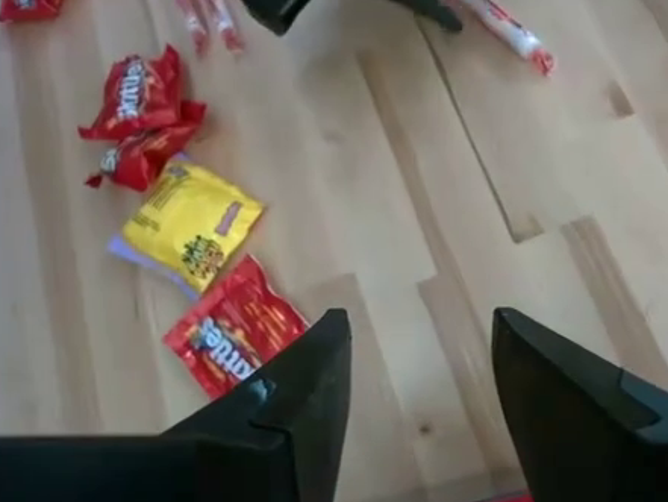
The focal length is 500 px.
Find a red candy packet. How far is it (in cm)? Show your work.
Pixel: (243, 323)
Edges: (188, 366), (274, 294)
Size in the image = √((274 − 188)² + (366 − 294)²) = 112 px
True size ≈ 6.4 cm
Distance = focal length × true size / size in the image = 500 × 6.4 / 112 = 28.6 cm
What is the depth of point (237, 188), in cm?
30.6
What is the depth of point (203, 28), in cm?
34.6
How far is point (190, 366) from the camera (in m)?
0.281
